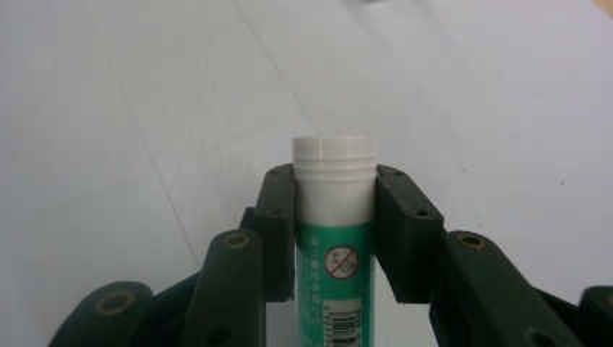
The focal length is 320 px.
Query: Give the range difference of the spot at x=574, y=33 relative to the spot at x=278, y=247. I need it in cm. Tell me briefly.
Result: Approximately 19.3 cm.
Query: Give the range difference of the spot at x=430, y=32 relative to the spot at x=385, y=146. I need it in cm. Tell me briefly.
Result: Approximately 4.3 cm.
Query: How far back from the lens is the spot at x=483, y=207 in cm? Tell me briefly.
Result: Roughly 19.5 cm.
Query: How far away does the spot at x=153, y=49 sit from the point where this was shot in cm? Tell me briefly.
Result: Looks like 20.2 cm.
